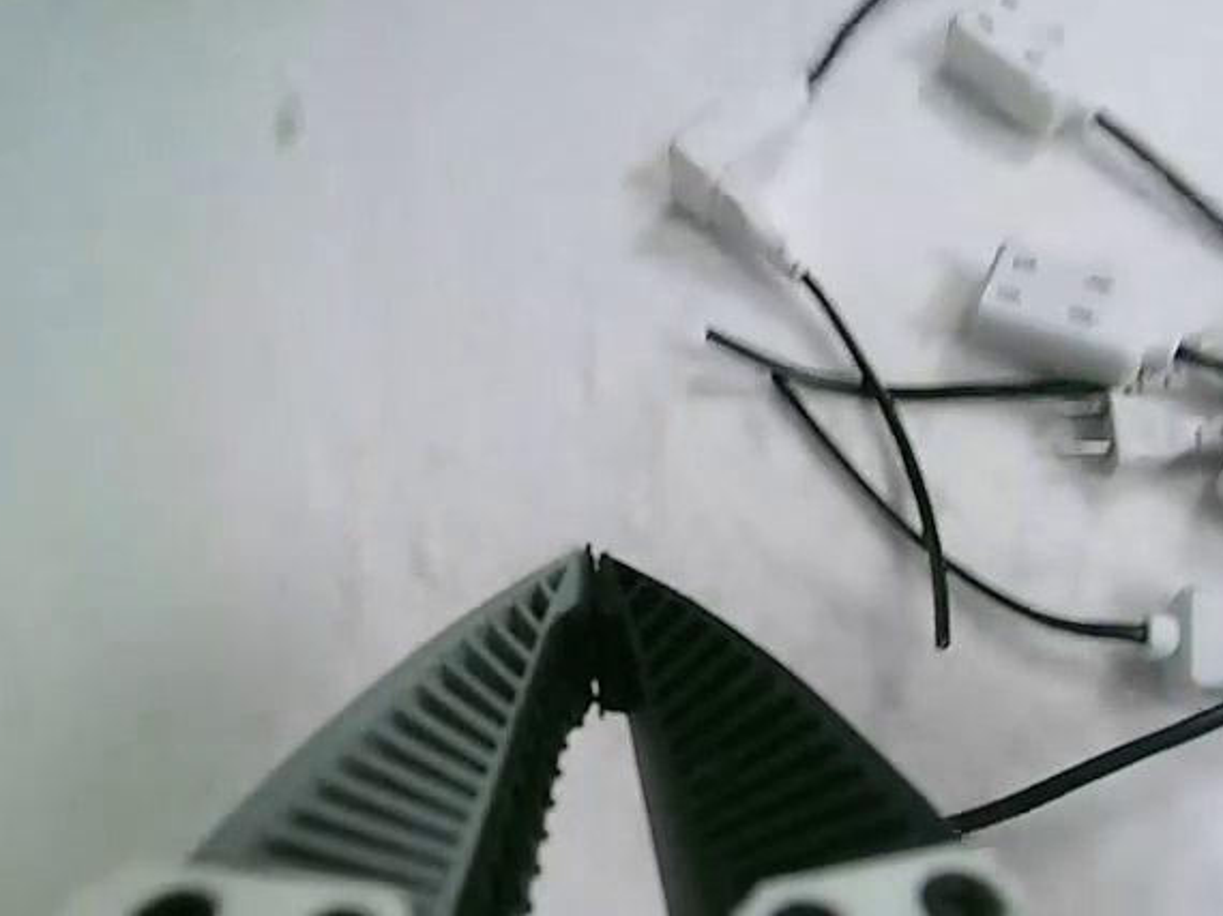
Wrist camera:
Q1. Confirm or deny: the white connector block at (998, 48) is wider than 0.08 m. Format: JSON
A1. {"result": false}

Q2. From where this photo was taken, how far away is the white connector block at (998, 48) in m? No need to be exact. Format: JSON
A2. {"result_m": 0.32}

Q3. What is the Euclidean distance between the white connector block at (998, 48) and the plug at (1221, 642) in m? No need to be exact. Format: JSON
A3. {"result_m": 0.20}

